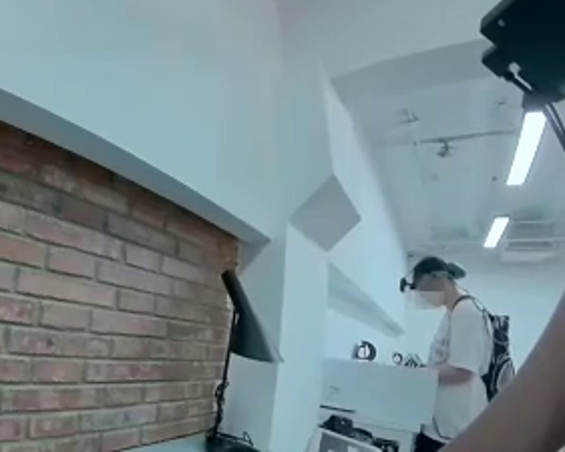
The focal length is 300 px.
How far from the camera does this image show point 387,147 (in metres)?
3.420

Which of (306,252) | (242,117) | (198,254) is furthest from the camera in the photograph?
(306,252)

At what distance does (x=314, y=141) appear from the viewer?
1123mm

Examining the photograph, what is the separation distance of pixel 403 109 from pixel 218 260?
8.501ft

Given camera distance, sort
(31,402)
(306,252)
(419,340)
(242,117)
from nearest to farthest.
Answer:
(31,402) → (242,117) → (306,252) → (419,340)

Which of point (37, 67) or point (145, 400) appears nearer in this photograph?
point (37, 67)

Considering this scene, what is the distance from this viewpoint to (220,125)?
88.2cm

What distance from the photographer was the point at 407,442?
119.1 cm

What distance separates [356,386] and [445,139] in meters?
2.757

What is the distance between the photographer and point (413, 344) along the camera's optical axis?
5.213 m

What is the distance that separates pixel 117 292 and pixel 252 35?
3.809 feet

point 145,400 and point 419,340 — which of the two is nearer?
point 145,400

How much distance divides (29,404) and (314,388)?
3.277 ft

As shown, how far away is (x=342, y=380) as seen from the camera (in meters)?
1.446

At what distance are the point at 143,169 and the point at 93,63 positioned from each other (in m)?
0.246

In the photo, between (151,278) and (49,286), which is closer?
(49,286)

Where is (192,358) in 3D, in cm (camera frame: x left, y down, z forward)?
(25.4, 38.8, 80.6)

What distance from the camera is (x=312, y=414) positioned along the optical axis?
106.1 centimetres

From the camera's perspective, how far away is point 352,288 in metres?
2.025

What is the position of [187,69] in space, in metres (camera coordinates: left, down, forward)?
(0.230, -0.438, 0.798)

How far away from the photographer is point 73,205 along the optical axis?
0.560m

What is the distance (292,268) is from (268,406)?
466mm

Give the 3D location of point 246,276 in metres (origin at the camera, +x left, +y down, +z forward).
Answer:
(0.123, 0.174, 1.066)
